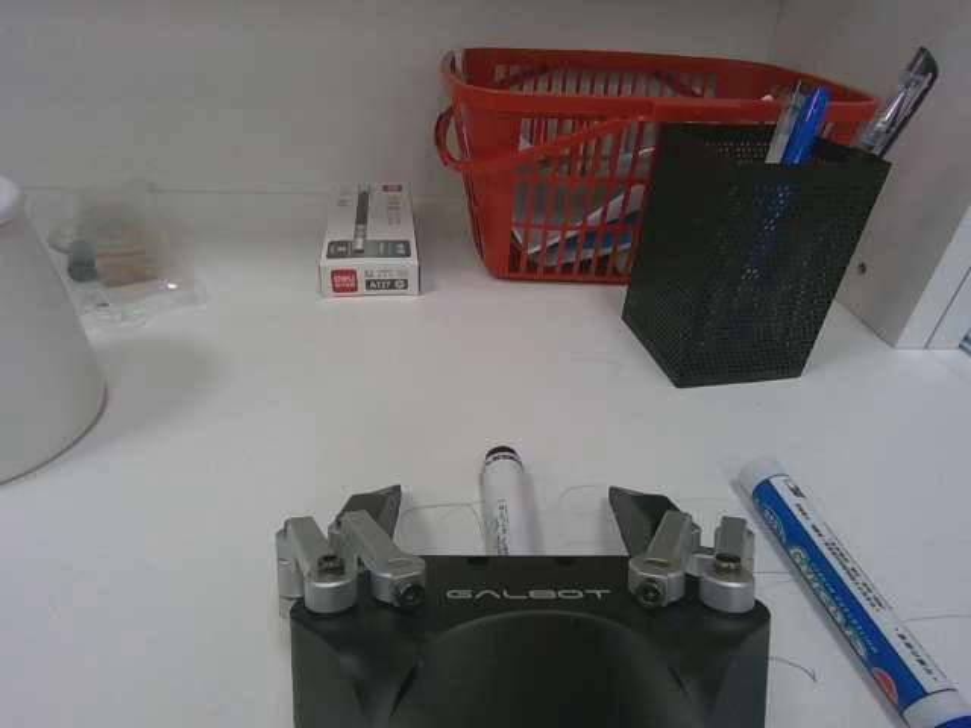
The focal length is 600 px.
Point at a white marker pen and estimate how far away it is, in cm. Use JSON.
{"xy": [507, 505], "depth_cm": 20.9}
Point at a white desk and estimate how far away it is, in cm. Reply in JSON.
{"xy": [302, 408], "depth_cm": 26.7}
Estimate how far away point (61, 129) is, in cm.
45.7
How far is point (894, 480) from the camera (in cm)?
24.6
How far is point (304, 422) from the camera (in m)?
0.259
